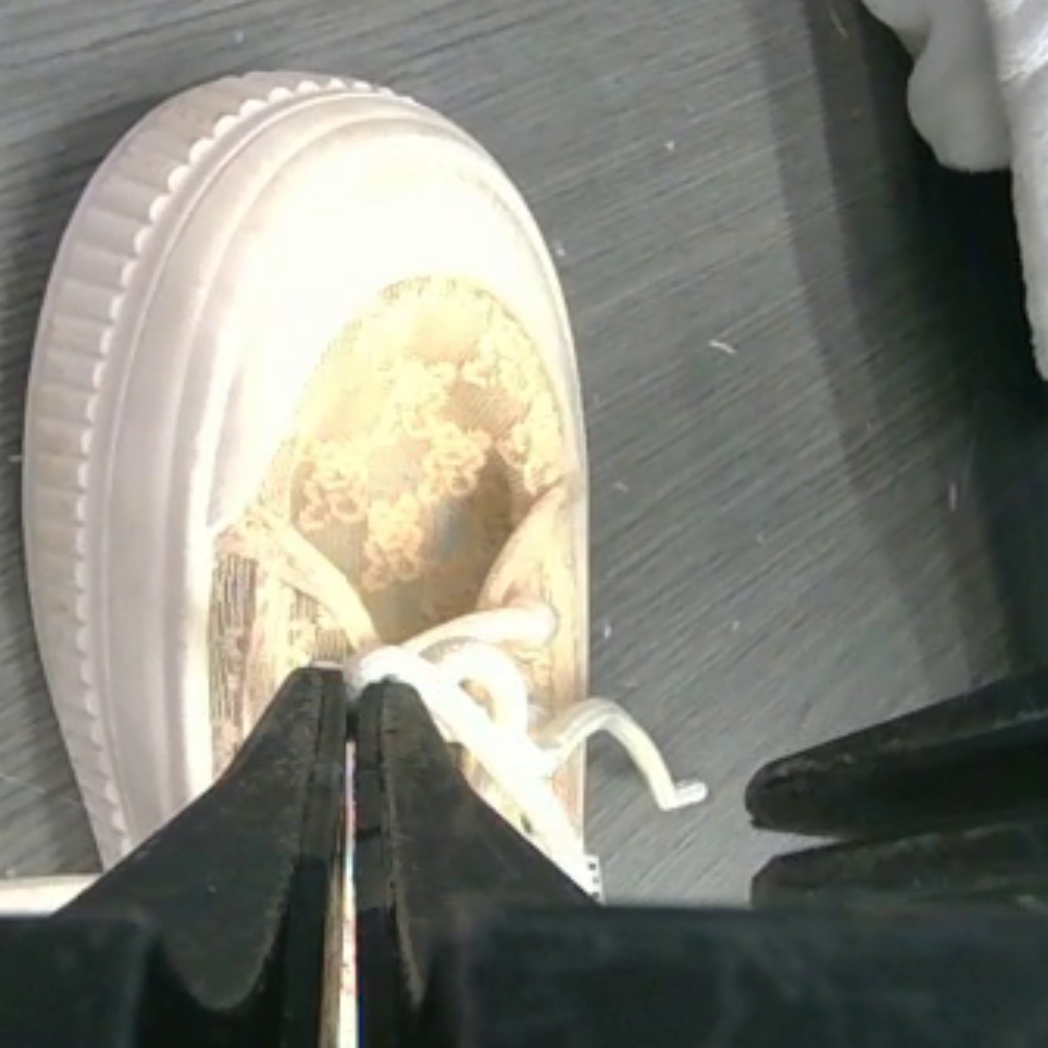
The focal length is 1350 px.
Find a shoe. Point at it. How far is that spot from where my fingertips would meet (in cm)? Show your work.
Where the fingertips would meet: pixel (342, 698), depth ≈ 14.9 cm
Shoe: pixel (304, 410), depth ≈ 19.0 cm
Forward = object depth - fingertip depth = 19.0 - 14.9 = 4.1 cm
Right of the fingertips ≈ -0.6 cm
Down from the fingertips ≈ -3.6 cm
Total distance = sqrt(forward^2 + right^2 + down^2) = sqrt(4.1^2 + (-0.6)^2 + (-3.6)^2) = 5.5 cm
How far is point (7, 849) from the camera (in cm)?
22.1
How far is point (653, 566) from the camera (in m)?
0.319
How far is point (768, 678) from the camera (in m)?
0.353
